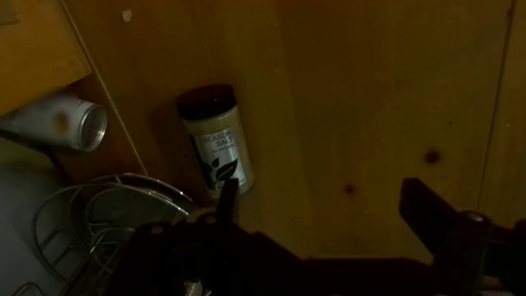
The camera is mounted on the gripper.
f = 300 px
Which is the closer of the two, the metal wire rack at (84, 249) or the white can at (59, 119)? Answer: white can
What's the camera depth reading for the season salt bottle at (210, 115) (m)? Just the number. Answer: 0.218
